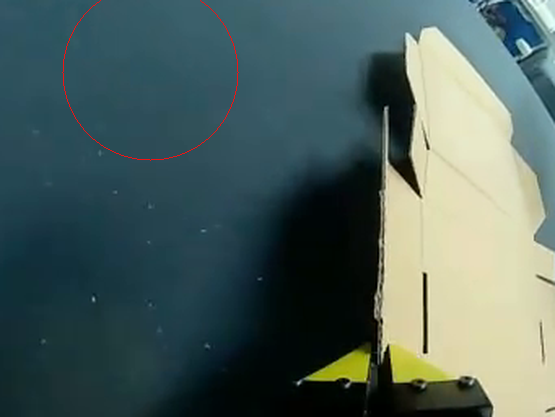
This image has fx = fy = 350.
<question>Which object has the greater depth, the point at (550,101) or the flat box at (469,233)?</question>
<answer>The point at (550,101), I'd say.</answer>
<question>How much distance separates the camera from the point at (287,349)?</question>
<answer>Close to 0.142 m.</answer>
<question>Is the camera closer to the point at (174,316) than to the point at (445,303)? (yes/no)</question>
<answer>Yes</answer>
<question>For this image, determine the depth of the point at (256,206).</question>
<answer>The point at (256,206) sits about 0.163 m away.</answer>
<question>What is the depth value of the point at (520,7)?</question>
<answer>It's roughly 2.759 m from the lens.</answer>
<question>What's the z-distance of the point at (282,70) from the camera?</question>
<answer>The point at (282,70) sits about 0.206 m away.</answer>
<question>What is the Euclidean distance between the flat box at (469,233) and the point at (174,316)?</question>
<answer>It comes to 0.210 m.</answer>
